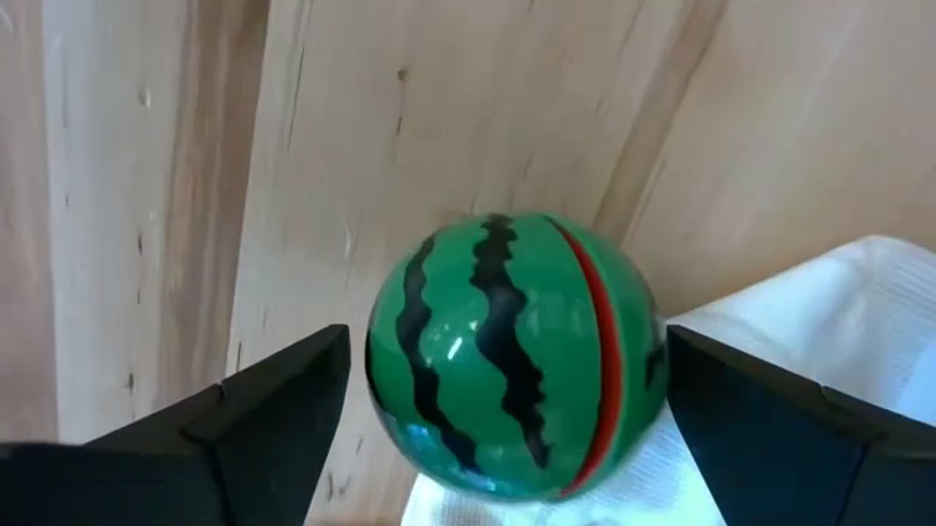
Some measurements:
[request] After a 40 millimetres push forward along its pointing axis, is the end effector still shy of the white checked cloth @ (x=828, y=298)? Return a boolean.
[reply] false
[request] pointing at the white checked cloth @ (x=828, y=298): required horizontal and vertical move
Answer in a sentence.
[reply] To point right at the white checked cloth @ (x=828, y=298), I need to shift 84 millimetres to the right and 5 millimetres up.
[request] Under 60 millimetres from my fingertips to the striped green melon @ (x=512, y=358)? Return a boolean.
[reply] true
